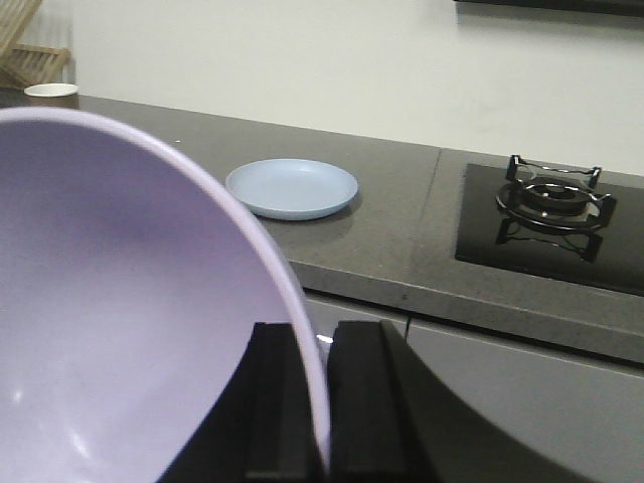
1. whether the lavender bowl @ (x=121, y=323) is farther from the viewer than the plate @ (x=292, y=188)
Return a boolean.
False
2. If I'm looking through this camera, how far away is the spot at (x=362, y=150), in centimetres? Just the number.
112.7
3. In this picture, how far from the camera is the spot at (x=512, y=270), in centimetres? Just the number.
70.9
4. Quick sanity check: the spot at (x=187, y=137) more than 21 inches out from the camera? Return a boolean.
True
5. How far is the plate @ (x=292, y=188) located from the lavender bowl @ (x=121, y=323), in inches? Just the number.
28.9
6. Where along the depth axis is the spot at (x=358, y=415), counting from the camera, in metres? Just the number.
0.089
